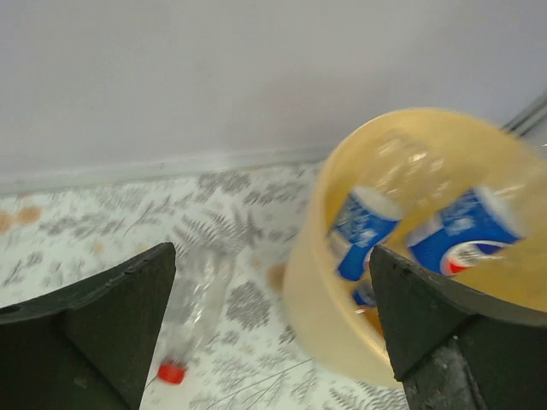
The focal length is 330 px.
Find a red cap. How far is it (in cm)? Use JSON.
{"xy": [172, 373], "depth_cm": 36.5}
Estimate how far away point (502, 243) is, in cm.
26.5
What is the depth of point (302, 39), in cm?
36.7
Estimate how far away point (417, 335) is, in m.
0.098
